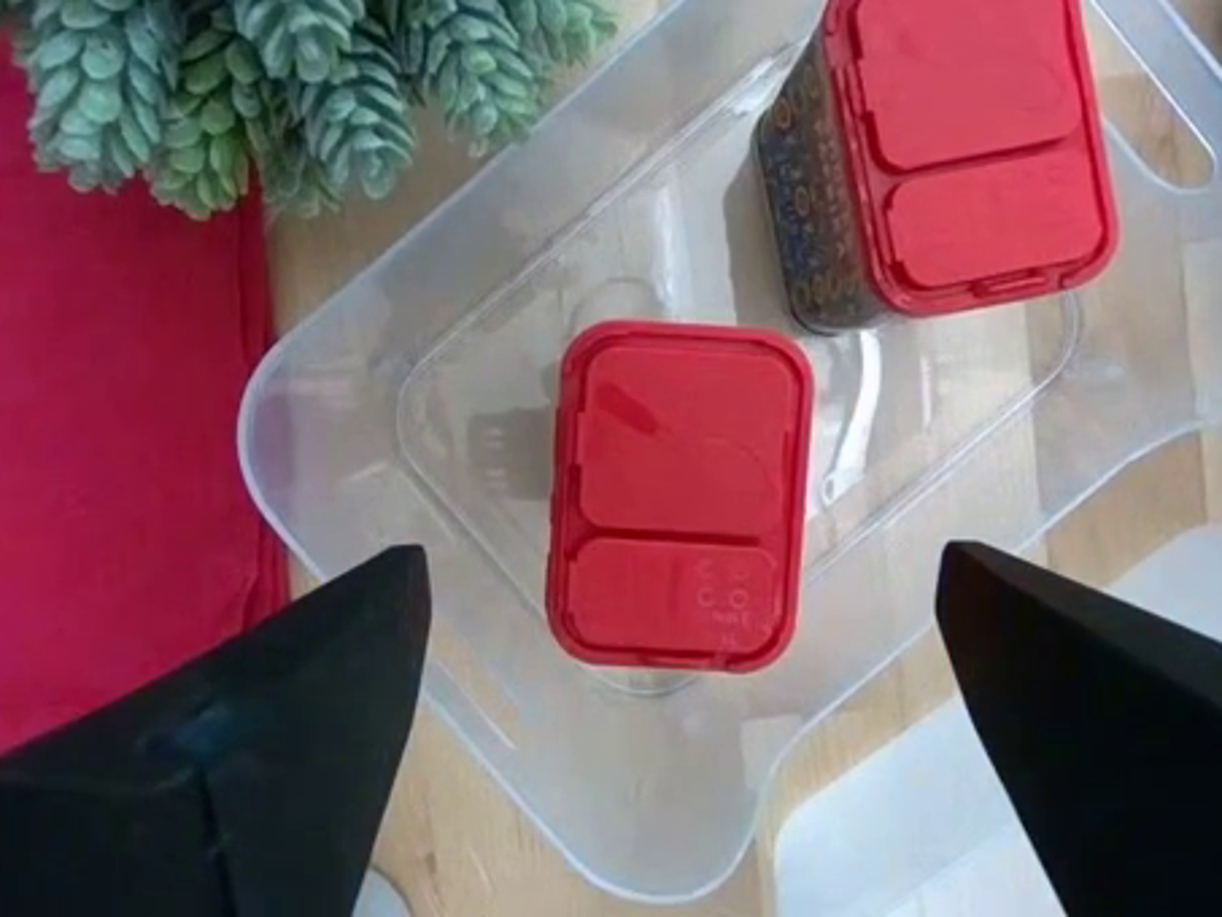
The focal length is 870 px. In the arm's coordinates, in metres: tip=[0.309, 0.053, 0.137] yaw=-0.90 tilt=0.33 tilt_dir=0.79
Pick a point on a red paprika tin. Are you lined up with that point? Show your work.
Red paprika tin: pixel (681, 440)
Spot straight below the gripper: (672, 516)
Gap right in the picture ≈ 0.002 m
Gap up in the picture ≈ 0.014 m
Picture right, in the arm's axes = (cos(yaw), sin(yaw)) = (cos(-0.90), sin(-0.90)) = (0.622, -0.783)
Picture up, in the arm's axes = (-sin(yaw), cos(yaw)) = (0.783, 0.622)
Move = gap right × picture right + gap up × picture up = 0.002 × (0.622, -0.783) + 0.014 × (0.783, 0.622) = (0.012, 0.007) m
New position = tip + move = (0.309, 0.053) + (0.012, 0.007) = (0.321, 0.060) m
Length of the move = √(0.012² + 0.007²) = 0.014 m
Lined up (within 0.02 m)? 0.014 < 0.02, so yes
